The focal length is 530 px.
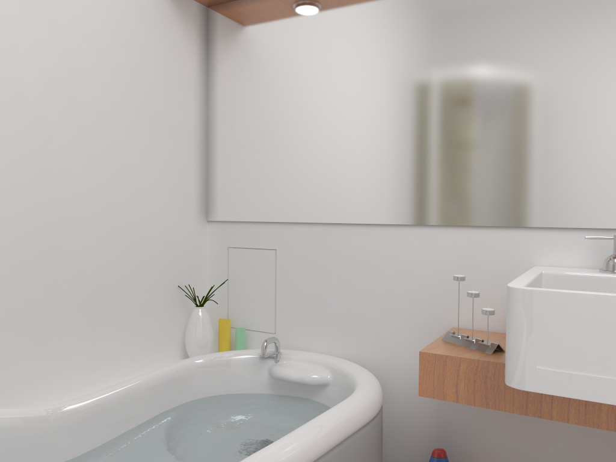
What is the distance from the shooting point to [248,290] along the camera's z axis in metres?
2.16

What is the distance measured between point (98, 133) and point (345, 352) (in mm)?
1141

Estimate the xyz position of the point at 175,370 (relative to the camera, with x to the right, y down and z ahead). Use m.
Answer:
(-0.44, 0.46, 1.77)

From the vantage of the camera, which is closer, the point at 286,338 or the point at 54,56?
the point at 54,56

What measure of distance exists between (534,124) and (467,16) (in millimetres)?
412

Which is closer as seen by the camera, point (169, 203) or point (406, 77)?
point (406, 77)

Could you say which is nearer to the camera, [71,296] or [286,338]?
[71,296]

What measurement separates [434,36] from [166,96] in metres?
1.00

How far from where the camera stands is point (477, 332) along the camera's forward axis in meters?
1.68

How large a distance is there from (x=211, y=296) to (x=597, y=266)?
1.33m

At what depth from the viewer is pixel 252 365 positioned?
1.94 metres

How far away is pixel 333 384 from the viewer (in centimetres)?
180

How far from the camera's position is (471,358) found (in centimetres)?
137

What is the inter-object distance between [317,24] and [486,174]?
835 mm

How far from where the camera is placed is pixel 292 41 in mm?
2016

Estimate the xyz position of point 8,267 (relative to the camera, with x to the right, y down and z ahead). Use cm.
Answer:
(-85, 10, 150)

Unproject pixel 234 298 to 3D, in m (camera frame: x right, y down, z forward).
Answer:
(-0.30, 0.28, 2.19)

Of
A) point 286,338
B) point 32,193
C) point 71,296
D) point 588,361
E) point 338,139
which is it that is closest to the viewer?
point 588,361

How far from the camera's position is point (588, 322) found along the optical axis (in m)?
1.07

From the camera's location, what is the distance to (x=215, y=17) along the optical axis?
219 centimetres

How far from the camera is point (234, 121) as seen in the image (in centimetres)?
216

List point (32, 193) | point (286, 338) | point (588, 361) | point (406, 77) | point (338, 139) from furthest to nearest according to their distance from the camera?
point (286, 338), point (338, 139), point (406, 77), point (32, 193), point (588, 361)

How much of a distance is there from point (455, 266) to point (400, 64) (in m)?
0.70
